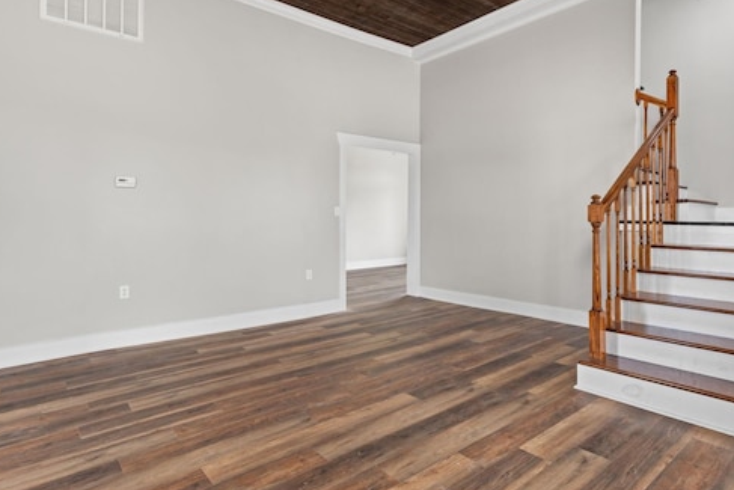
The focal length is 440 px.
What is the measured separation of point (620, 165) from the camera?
400cm

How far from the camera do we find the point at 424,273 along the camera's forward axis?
621cm

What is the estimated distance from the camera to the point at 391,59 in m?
5.81

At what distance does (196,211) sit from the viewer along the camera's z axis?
445cm

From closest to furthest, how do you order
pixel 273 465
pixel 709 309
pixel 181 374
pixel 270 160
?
1. pixel 273 465
2. pixel 709 309
3. pixel 181 374
4. pixel 270 160

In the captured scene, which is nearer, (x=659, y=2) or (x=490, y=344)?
(x=490, y=344)

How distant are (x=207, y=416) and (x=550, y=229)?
366 centimetres

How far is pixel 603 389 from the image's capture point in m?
2.71

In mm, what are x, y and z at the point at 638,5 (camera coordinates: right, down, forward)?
(2563, -2263, 3770)

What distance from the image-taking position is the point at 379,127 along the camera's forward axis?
5.73m

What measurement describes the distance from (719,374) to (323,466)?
2.31m

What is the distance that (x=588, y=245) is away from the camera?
424 centimetres

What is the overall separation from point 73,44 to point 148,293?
218 cm

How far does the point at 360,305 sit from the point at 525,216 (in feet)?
7.65

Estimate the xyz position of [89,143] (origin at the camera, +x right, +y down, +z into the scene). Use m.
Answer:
(-2.30, -0.86, 3.91)

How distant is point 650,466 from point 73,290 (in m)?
4.23

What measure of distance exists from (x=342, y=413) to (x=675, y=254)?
285cm

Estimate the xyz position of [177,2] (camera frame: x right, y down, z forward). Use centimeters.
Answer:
(-177, -230, 422)

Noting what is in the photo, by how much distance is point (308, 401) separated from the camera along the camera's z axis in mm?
2845

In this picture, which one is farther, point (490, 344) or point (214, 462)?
point (490, 344)

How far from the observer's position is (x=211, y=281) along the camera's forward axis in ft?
15.0

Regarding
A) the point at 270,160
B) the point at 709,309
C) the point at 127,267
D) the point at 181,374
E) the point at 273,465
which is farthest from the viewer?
the point at 270,160
